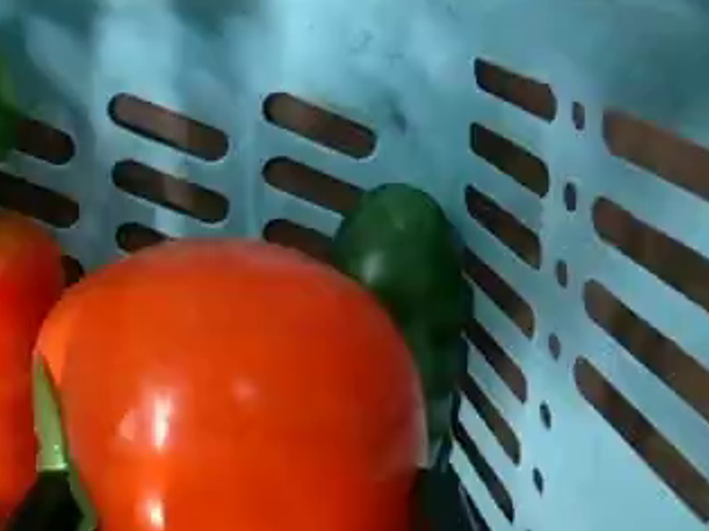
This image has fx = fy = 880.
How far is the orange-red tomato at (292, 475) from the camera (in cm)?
14.3
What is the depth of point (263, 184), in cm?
24.5
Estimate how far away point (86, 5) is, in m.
0.22
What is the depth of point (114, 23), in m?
0.23
